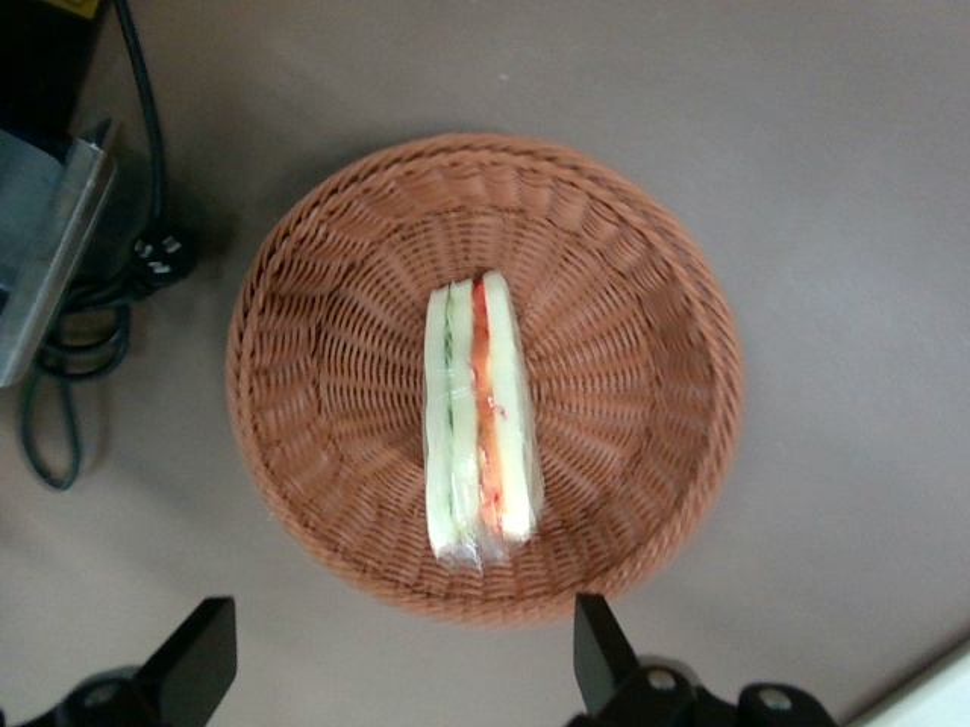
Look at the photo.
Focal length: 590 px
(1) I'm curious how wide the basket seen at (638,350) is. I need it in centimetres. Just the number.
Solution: 28.3
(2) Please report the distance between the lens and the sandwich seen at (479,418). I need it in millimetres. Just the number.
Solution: 296
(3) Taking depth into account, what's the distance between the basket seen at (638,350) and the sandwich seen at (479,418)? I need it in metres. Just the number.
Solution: 0.117
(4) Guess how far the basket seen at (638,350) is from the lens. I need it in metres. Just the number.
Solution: 0.355
